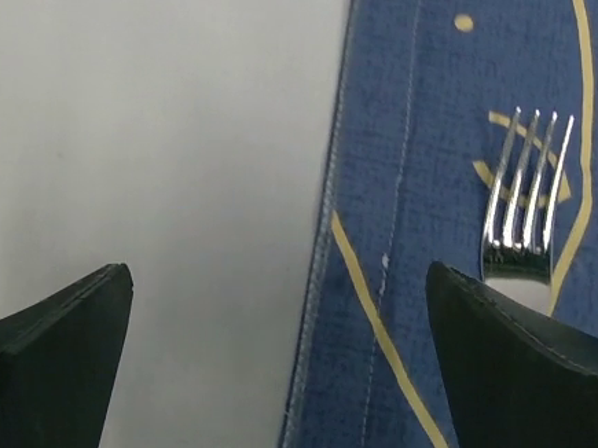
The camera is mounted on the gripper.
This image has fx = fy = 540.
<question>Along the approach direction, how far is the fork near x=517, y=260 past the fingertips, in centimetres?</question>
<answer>1.8</answer>
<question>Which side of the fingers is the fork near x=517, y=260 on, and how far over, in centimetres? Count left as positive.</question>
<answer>-7.8</answer>
